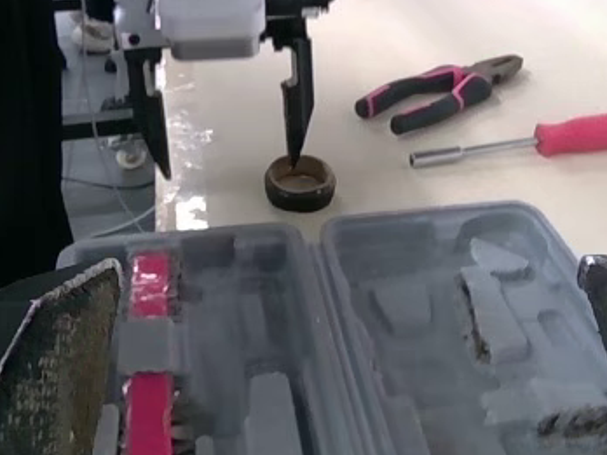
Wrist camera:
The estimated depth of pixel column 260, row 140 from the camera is 0.46 m.
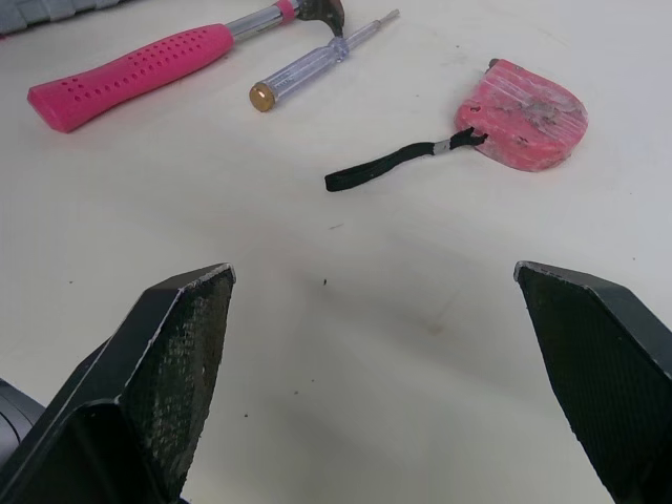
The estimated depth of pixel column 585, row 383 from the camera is 0.07 m.
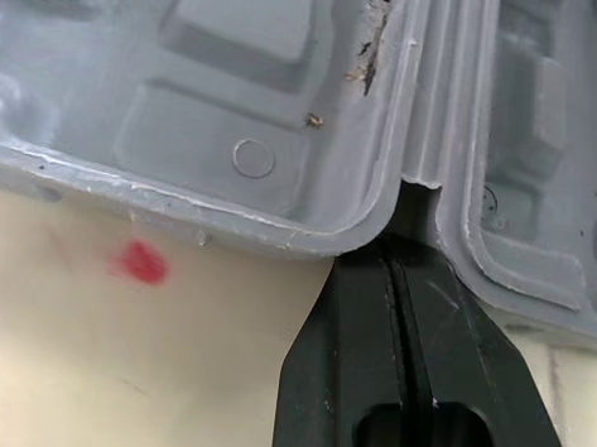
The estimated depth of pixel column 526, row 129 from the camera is 0.11 m.
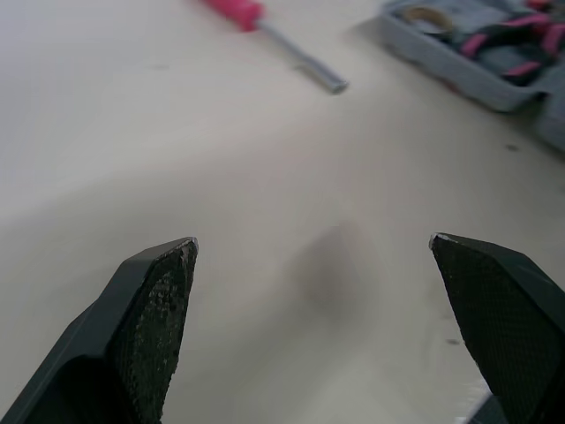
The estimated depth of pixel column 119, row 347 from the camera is 0.06 m.
